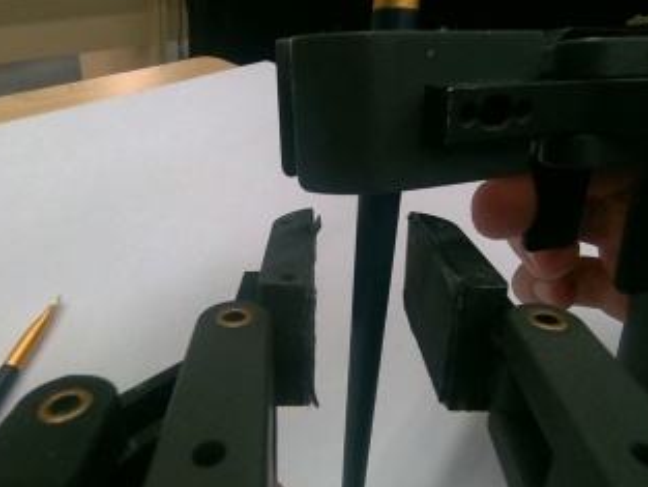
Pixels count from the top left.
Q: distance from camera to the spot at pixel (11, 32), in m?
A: 1.315m
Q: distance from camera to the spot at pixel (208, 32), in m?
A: 1.335m
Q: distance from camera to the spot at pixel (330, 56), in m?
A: 0.078m
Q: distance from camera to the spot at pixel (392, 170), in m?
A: 0.085m
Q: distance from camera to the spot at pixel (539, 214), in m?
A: 0.118m
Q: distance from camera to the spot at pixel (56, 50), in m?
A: 1.441m
